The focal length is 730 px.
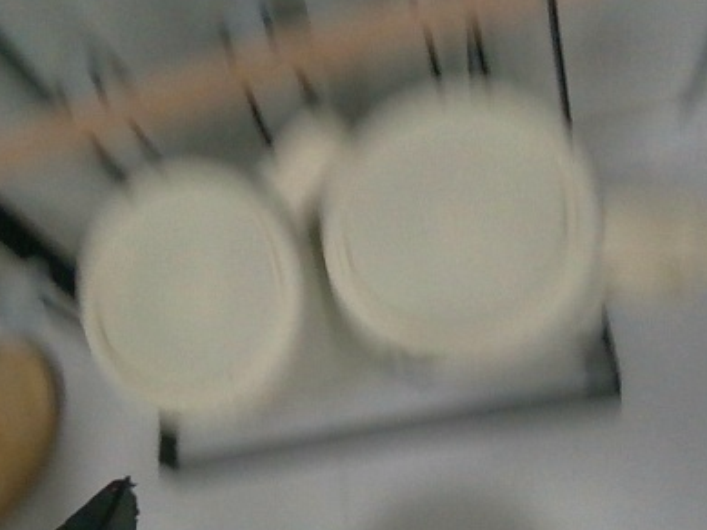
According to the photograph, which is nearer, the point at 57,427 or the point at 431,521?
the point at 431,521

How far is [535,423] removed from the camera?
1.047 feet

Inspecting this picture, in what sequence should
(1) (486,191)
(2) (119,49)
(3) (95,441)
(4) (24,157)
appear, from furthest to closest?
(3) (95,441), (2) (119,49), (4) (24,157), (1) (486,191)

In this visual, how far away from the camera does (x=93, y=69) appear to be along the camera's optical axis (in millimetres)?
297

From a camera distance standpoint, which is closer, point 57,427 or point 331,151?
point 331,151

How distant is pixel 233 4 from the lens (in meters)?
0.282

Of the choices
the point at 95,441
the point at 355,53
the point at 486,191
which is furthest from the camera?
the point at 95,441

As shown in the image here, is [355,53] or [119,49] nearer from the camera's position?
[355,53]

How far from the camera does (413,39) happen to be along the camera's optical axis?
0.210 meters

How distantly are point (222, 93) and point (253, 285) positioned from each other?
0.067 m

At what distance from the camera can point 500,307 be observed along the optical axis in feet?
0.596

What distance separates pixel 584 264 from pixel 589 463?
0.157 metres

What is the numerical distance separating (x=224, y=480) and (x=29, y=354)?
6.38 inches

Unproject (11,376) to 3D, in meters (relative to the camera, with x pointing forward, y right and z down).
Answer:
(0.420, -0.202, 0.066)

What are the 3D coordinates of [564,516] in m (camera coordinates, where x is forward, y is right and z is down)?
(0.294, 0.088, 0.105)

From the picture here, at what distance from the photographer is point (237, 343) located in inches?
7.65

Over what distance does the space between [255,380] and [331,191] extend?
55mm

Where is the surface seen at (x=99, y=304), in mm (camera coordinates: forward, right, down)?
(208, -74, 11)

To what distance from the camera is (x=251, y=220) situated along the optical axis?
19.5 cm

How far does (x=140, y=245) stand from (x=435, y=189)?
8.4 cm

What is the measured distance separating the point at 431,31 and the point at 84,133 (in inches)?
4.43

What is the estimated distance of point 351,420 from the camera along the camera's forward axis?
0.339m

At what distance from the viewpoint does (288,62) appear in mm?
216
